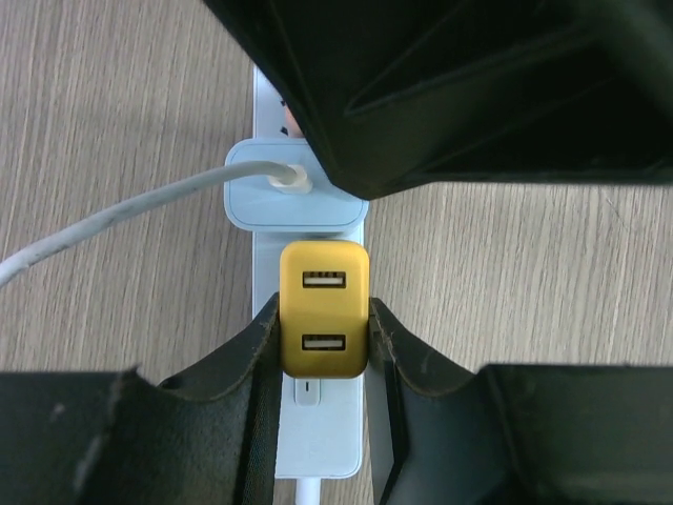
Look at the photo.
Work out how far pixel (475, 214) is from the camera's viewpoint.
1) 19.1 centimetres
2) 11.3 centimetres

1) 19.1 centimetres

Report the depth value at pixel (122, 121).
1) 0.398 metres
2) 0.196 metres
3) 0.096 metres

2) 0.196 metres

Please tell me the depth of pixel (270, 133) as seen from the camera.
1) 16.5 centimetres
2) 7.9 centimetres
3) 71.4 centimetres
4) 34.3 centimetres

1) 16.5 centimetres

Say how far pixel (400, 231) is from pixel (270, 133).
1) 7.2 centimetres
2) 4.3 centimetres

1) 7.2 centimetres

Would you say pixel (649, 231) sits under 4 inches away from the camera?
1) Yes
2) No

2) No

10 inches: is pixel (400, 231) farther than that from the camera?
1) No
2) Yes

1) No

